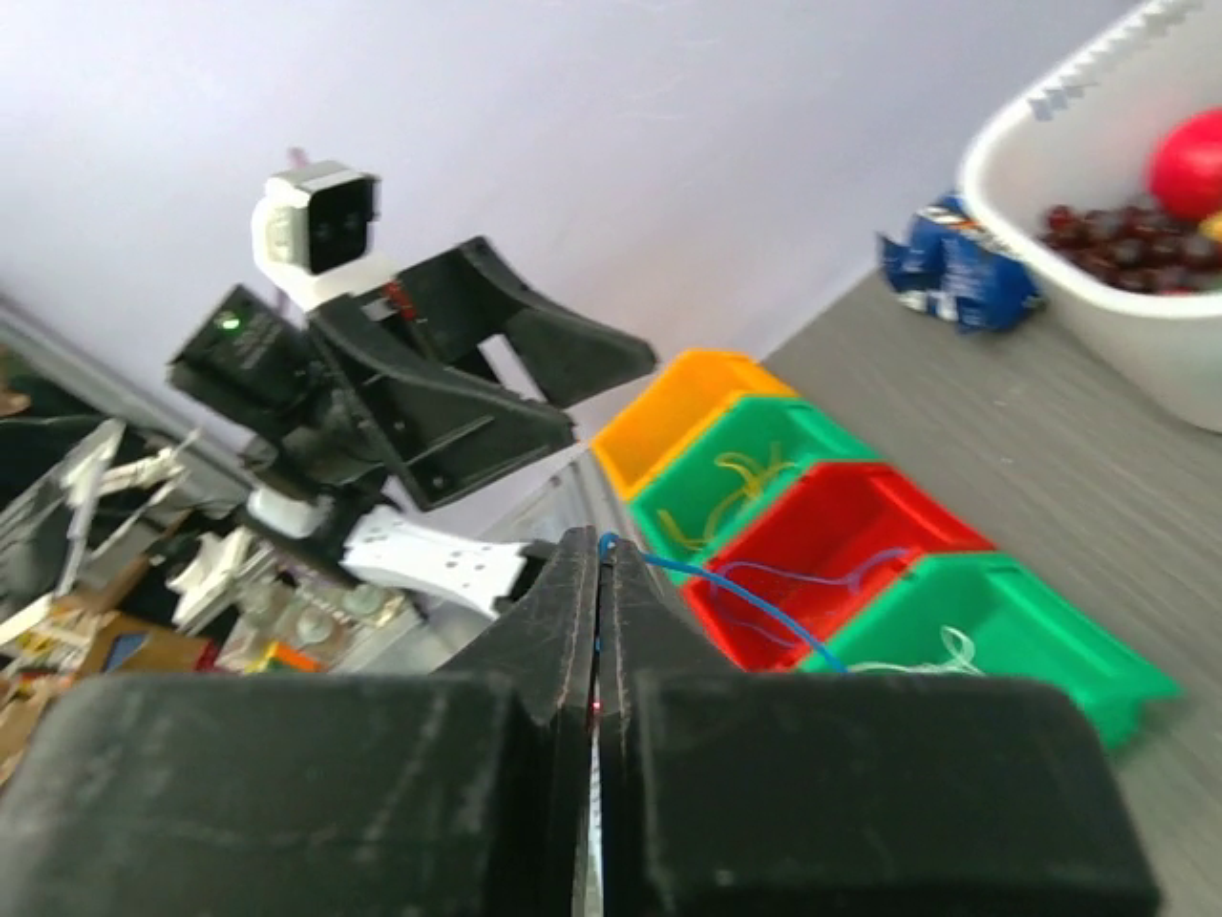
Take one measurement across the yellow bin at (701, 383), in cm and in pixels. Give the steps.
Physical span ≈ 17.8 cm
Edge pixels: (600, 462), (755, 364)
Span in the image = sqrt((755 - 600)^2 + (462 - 364)^2) = 183 px
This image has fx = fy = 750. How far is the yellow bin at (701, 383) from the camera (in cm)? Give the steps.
Distance = focal length * physical span / span in the image = 750 * 17.8 / 183 = 73.0 cm
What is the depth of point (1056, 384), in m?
0.545
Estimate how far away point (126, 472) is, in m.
0.710
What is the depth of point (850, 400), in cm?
67.0
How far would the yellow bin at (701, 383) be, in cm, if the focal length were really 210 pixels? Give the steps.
Distance = focal length * physical span / span in the image = 210 * 17.8 / 183 = 20.4 cm
